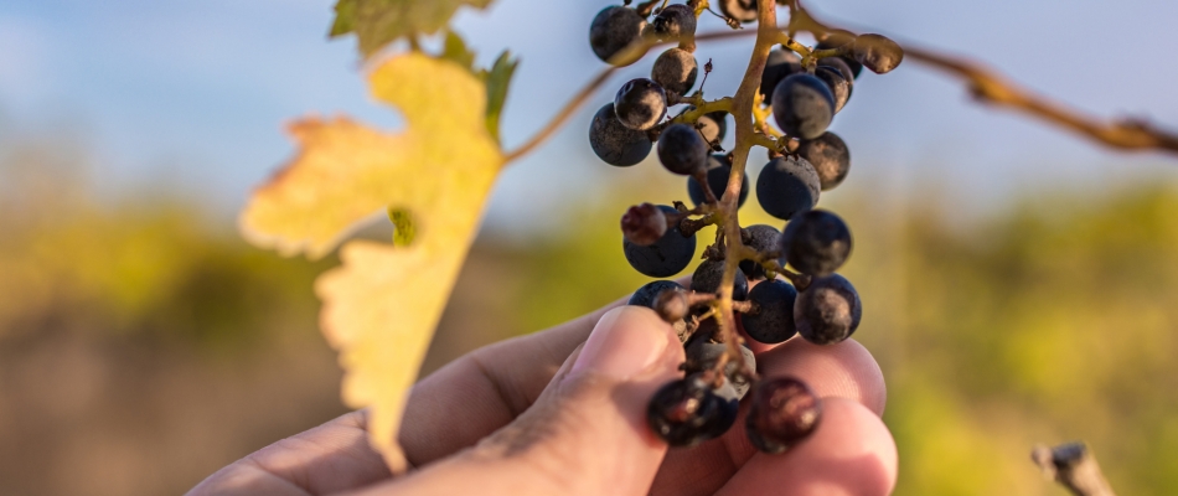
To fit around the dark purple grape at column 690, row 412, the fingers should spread 12 millimetres.
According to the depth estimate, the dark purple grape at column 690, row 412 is 160 millimetres from the camera.
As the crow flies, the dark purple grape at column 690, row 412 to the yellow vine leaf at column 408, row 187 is 62 millimetres.
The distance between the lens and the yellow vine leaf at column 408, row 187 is 134 millimetres.
